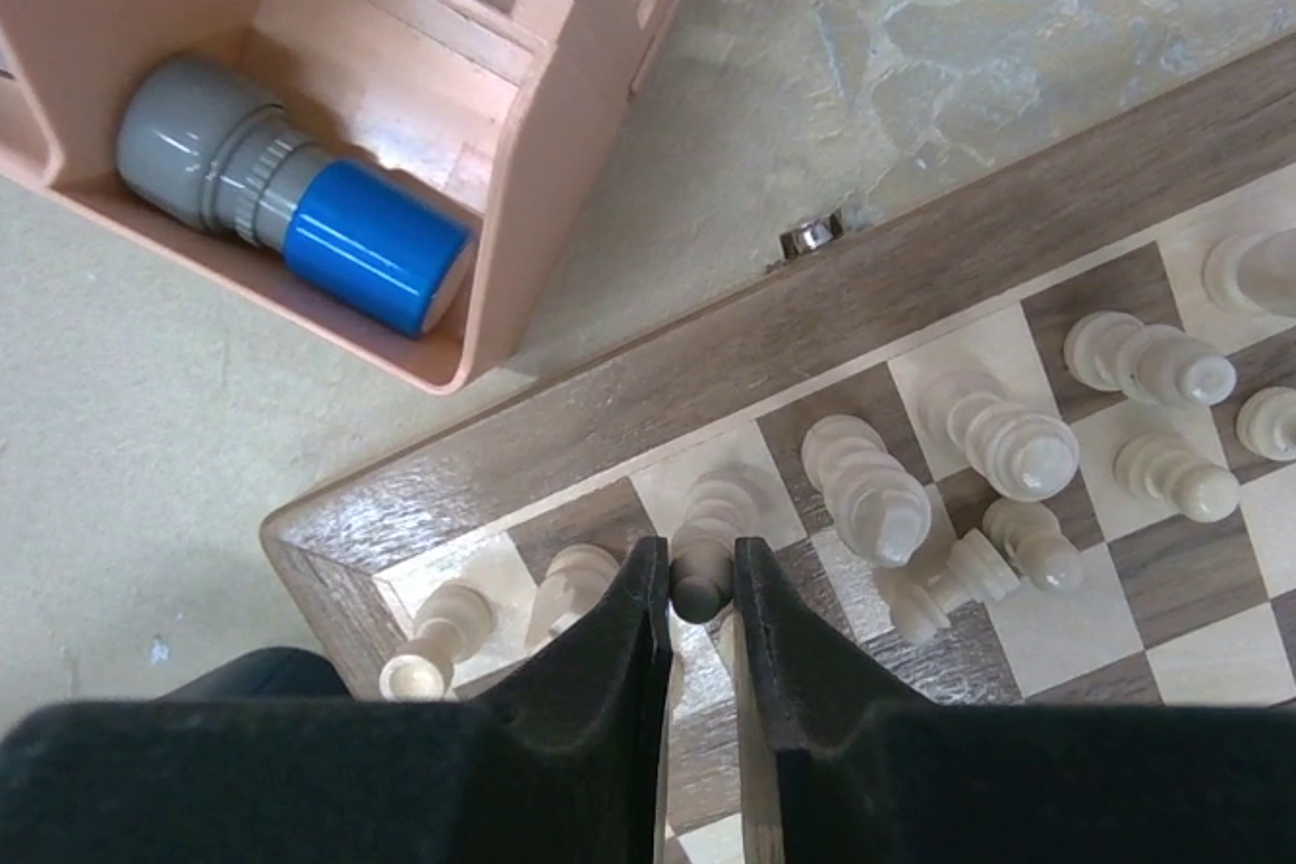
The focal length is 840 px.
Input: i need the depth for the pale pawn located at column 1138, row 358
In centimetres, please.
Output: about 15.2 cm
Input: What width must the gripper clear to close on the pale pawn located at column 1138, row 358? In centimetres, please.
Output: about 1.4 cm
